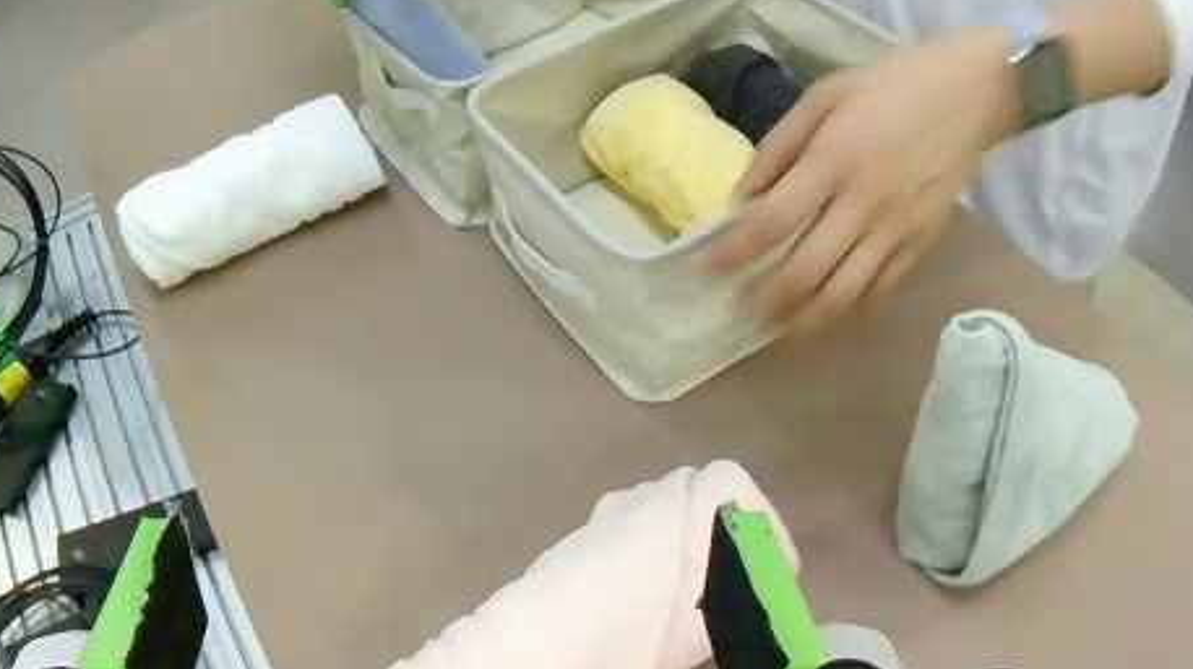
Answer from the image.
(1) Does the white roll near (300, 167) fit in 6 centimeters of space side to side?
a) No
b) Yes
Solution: a) No
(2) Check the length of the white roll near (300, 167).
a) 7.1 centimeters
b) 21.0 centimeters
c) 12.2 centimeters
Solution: b) 21.0 centimeters
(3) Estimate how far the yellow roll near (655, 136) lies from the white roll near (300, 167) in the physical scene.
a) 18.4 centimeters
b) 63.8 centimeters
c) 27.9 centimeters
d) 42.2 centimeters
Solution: c) 27.9 centimeters
